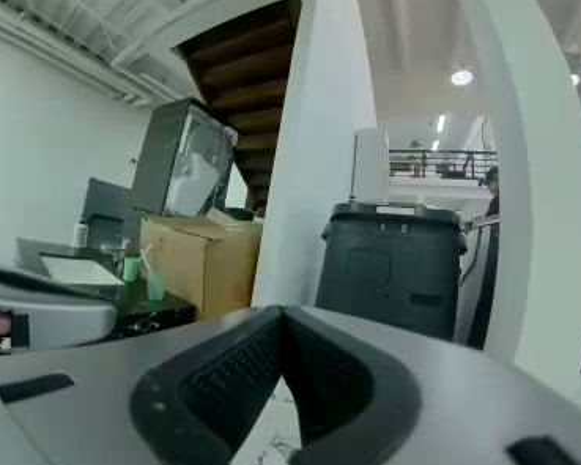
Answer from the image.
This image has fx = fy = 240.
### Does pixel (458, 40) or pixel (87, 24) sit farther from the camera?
pixel (458, 40)

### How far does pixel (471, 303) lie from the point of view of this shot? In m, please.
0.96 meters

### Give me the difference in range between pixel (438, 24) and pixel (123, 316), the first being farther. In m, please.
1.88 meters

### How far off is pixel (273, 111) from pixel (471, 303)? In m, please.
2.17 meters

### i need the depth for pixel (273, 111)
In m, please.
2.12 meters

